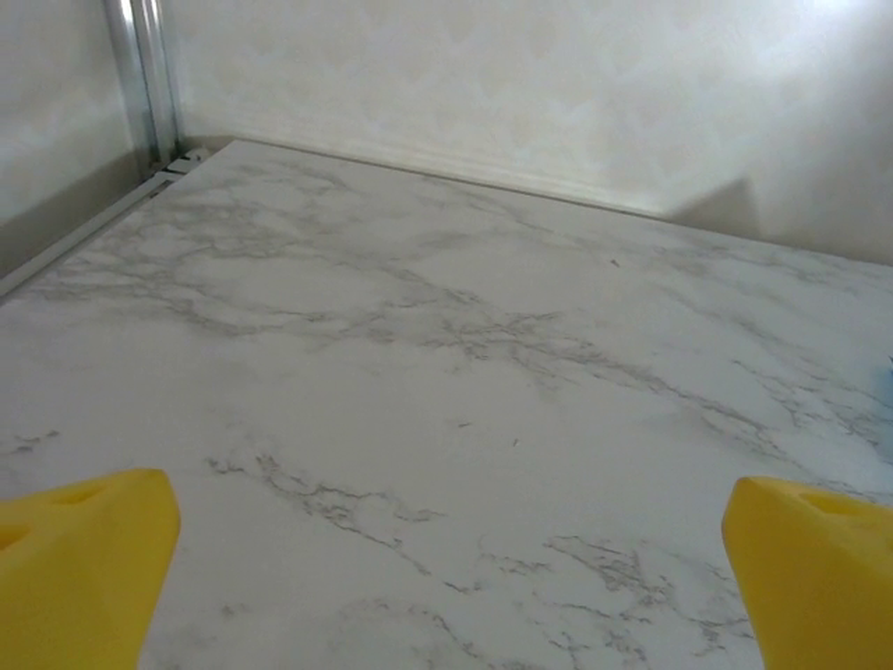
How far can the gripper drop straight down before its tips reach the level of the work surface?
10.9cm
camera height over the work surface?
19.1cm
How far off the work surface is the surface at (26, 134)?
3.1cm
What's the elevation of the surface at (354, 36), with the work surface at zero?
9.8cm
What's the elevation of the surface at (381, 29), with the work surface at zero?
10.7cm
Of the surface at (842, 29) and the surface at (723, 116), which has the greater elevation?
the surface at (842, 29)
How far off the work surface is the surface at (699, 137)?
7.2cm
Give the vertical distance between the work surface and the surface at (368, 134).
2.4cm
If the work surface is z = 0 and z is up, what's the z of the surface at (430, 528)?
0.0cm
